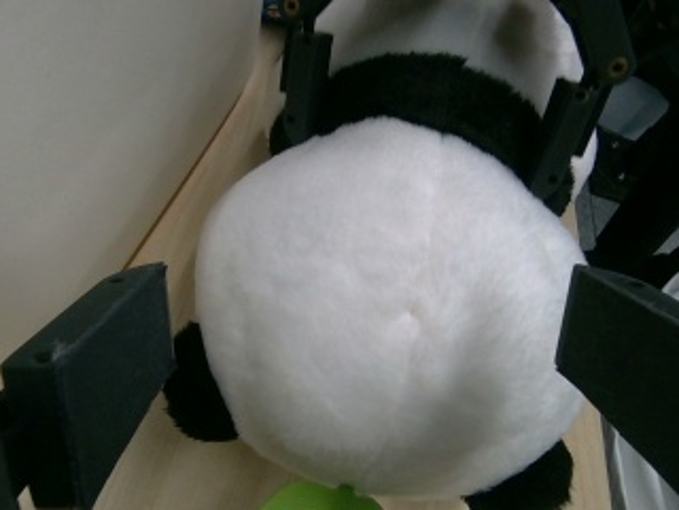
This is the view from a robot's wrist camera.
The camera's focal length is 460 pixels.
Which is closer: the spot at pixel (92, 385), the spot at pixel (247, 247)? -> The spot at pixel (92, 385).
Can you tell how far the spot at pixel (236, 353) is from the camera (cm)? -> ~12.9 cm.
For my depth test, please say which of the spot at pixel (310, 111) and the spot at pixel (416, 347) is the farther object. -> The spot at pixel (310, 111).
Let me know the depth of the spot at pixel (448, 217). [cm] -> ~12.7 cm.
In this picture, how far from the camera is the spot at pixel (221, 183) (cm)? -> ~25.9 cm.
